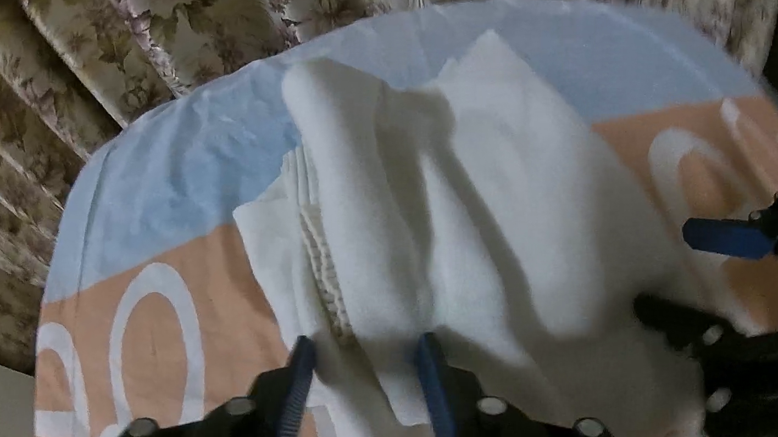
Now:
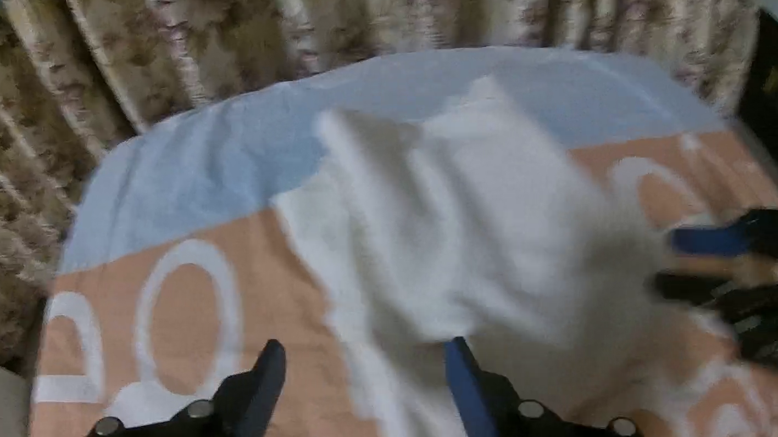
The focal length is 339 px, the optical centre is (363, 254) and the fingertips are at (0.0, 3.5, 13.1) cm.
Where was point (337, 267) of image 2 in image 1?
[297, 301]
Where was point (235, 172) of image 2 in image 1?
[198, 179]
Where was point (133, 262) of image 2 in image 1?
[104, 289]
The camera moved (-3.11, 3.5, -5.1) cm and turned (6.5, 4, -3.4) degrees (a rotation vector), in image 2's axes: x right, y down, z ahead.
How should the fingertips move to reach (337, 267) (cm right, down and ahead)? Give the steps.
In image 1: (297, 301)
Lens distortion: small
Without the rotation = (297, 301) rotated by (-6.5, -4, 3.4) degrees = (266, 337)
Shift in x = 266 - 337 = -71 px
Pixels from centre = 266 - 363 = -97 px
Depth = (focal length * move right - pixels from centre * move ahead) / shift = (339 * (-3.11) - (-97) * (-5.1)) / (-71) = (-1054.29 - 494.7) / (-71) = -1548.99 / (-71) = 21.8 cm
Right of the camera = (x - centre x) * depth / focal length = (337 - 363) * 21.8 / 339 = -1.7 cm
Down from the camera = (y - centre y) * depth / focal length = (267 - 254) * 21.8 / 339 = 0.8 cm
Offset = (right, down, depth) - fingertips = (-1.7, 0.8, 21.8) - (0.0, 3.5, 13.1) = (-1.7, -2.7, 8.7) cm
Would the fingertips close on that exact spot? no
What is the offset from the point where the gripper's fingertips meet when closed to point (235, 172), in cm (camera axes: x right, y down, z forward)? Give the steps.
In image 1: (198, 179)
Lens distortion: too large to triangulate
Depth ~ 30.5 cm
Right of the camera ~ -12.3 cm
Down from the camera ~ -8.0 cm
Offset = (right, down, depth) - fingertips = (-12.3, -8.0, 30.5) - (0.0, 3.5, 13.1) = (-12.3, -11.5, 17.4) cm
Would the fingertips close on that exact spot? no
